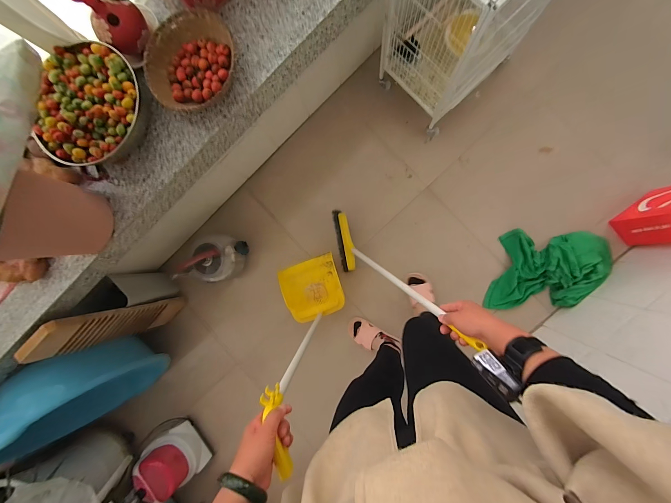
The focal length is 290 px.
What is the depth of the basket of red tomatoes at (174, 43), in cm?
72.7
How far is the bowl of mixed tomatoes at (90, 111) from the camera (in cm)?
73.0
